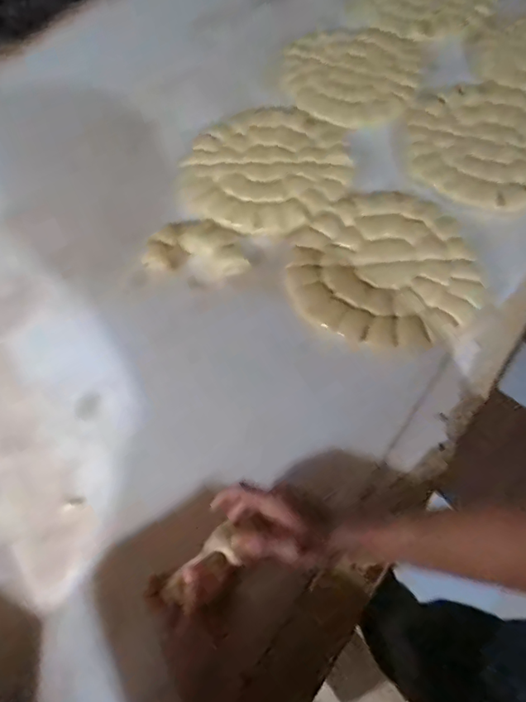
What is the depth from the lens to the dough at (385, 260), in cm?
77.8
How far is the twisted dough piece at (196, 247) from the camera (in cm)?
83.4
